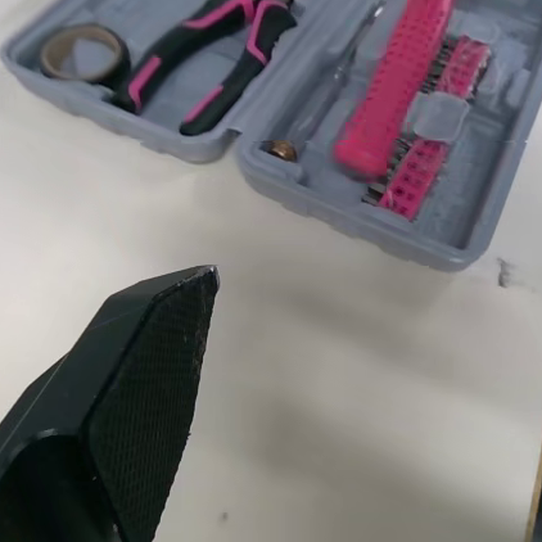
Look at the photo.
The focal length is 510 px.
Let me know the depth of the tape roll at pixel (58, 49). 252 millimeters
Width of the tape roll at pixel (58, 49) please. 43 millimeters
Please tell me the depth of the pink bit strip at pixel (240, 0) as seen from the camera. 270 millimeters
